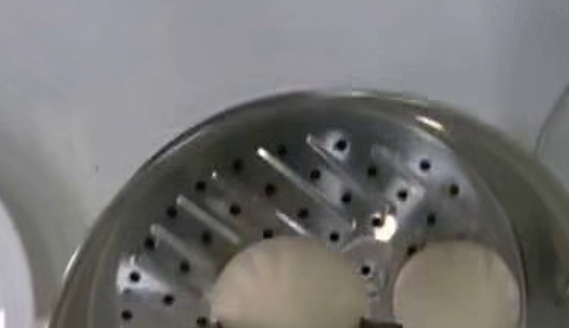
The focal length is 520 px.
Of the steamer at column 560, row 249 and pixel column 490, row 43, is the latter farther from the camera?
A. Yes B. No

A

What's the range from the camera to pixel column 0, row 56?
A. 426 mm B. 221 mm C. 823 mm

A

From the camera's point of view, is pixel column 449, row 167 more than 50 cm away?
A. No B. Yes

A

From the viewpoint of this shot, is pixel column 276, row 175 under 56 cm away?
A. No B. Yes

B

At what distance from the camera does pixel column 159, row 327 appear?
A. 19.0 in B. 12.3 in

B

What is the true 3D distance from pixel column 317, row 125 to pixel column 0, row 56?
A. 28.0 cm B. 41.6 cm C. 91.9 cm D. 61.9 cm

A

